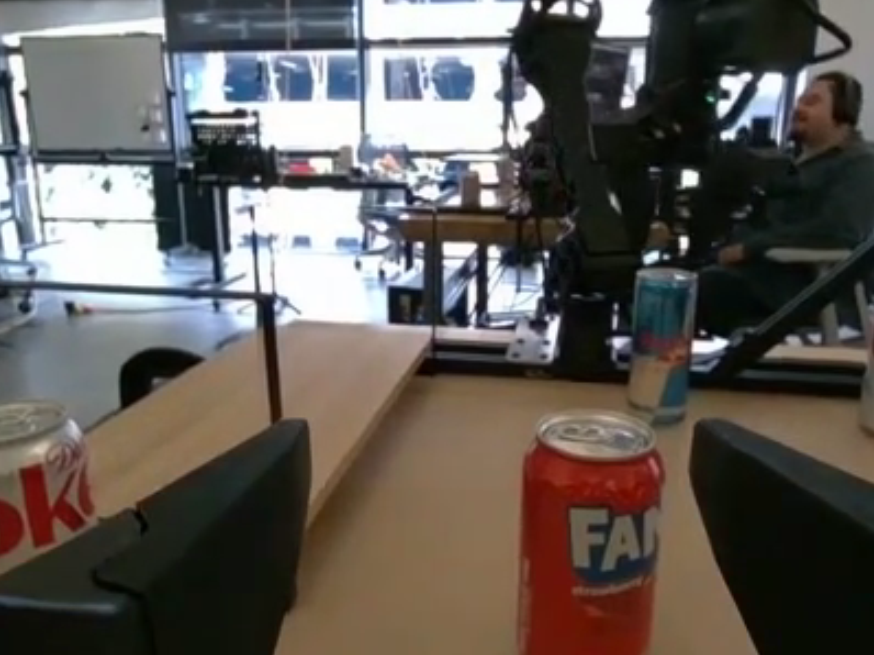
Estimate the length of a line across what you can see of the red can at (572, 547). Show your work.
Actual span ≈ 6.3 cm
Edges: (521, 546), (659, 551)
Span in pixels = √((659 - 521)² + (551 - 546)²) = 138 px
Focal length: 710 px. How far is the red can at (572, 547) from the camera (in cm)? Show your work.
Depth = focal length × actual span / span in pixels = 710 × 6.3 / 138 = 32.4 cm
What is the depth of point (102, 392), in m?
3.030
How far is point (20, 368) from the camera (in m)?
3.338
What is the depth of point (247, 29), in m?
4.342
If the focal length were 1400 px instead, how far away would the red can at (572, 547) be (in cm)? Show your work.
Depth = focal length × actual span / span in pixels = 1400 × 6.3 / 138 = 63.9 cm
